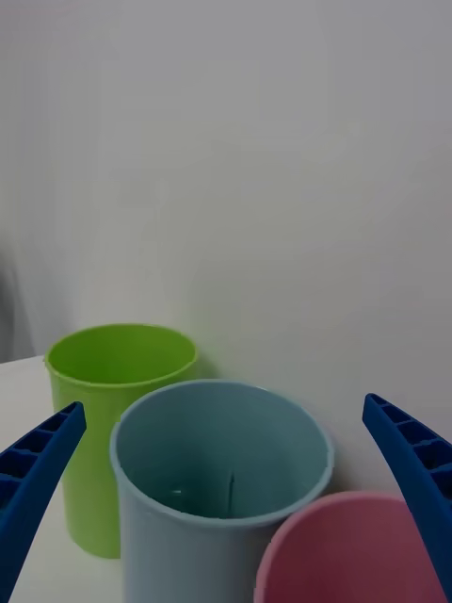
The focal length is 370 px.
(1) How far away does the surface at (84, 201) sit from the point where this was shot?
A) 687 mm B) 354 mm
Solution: A) 687 mm
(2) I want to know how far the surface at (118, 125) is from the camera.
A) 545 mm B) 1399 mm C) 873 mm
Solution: A) 545 mm
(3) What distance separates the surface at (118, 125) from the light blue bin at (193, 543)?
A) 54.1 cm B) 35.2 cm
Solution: A) 54.1 cm
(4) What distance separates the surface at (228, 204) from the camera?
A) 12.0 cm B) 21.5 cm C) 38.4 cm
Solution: C) 38.4 cm
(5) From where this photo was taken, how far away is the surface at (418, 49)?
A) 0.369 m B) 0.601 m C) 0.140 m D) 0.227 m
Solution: D) 0.227 m
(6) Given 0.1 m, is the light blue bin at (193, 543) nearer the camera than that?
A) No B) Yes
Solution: A) No
